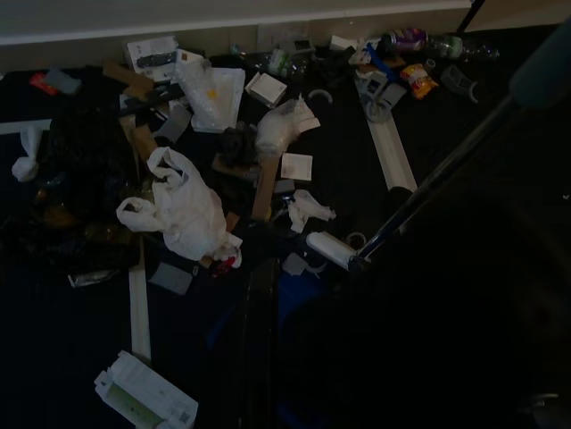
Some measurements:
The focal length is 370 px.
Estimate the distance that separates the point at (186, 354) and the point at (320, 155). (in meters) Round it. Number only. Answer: 0.47
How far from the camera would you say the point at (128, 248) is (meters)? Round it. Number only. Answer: 0.66
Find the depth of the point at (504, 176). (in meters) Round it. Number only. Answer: 0.80
